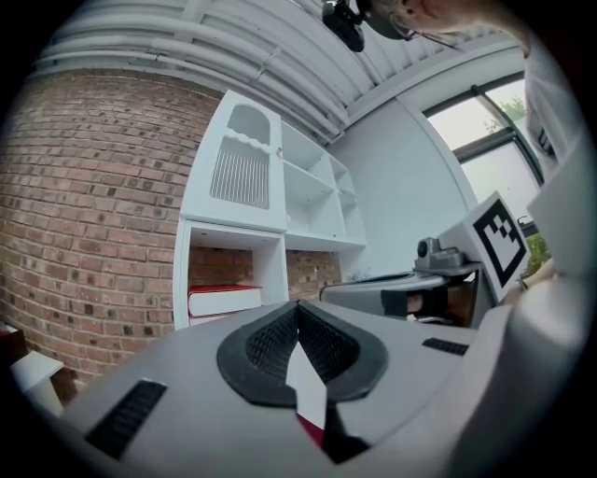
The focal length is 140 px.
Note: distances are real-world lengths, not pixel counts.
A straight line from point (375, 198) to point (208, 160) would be 103.0 cm long.
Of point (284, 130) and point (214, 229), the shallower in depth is point (214, 229).
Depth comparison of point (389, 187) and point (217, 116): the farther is point (389, 187).
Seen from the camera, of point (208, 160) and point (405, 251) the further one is point (405, 251).
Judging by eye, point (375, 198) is 93.9 cm from the camera.
